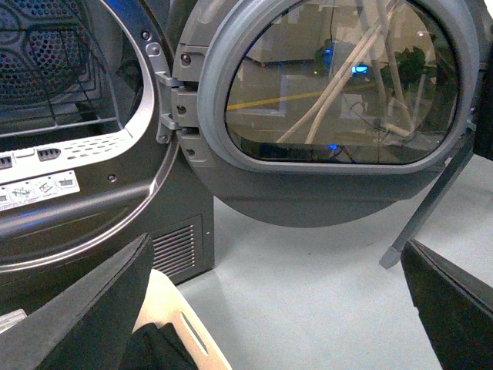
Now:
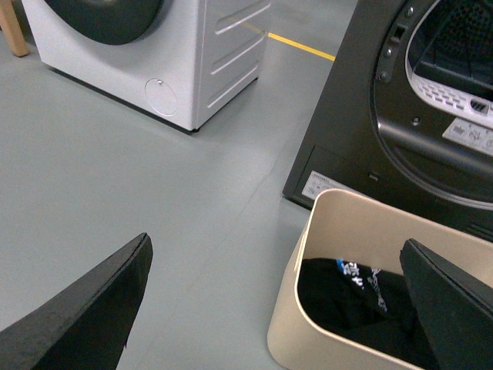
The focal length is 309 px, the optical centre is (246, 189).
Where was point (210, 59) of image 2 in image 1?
hidden
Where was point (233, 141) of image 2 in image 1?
hidden
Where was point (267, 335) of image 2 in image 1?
out of view
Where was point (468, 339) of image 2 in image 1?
on the gripper
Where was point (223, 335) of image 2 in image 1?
out of view
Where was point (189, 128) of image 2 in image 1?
hidden
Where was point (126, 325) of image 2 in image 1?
on the gripper
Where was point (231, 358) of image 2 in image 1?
out of view
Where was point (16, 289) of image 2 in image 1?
out of view
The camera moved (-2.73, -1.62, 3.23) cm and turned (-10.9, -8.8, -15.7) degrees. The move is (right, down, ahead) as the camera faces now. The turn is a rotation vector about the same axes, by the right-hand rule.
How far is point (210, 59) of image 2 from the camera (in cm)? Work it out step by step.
In image 1: hidden, so can't triangulate
Estimated depth ≈ 83.6 cm
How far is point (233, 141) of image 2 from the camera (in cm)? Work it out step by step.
In image 1: hidden, so can't triangulate
Estimated depth ≈ 97.2 cm
